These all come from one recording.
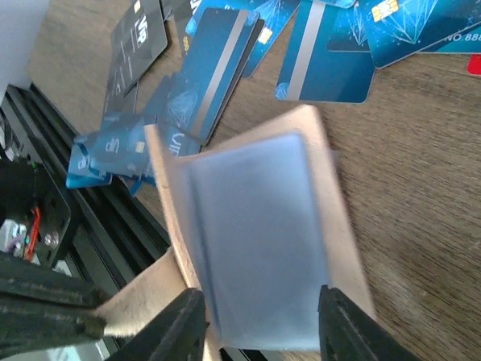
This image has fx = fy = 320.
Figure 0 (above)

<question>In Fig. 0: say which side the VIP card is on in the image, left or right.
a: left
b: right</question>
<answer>b</answer>
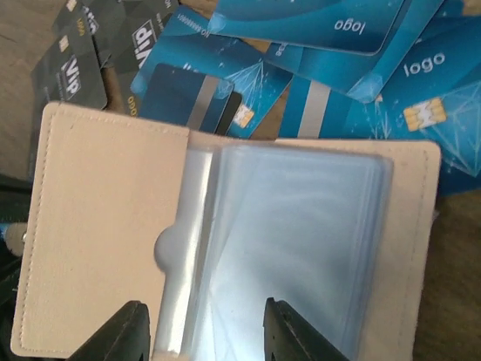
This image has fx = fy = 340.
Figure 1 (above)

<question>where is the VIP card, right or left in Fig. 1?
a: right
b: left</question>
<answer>a</answer>
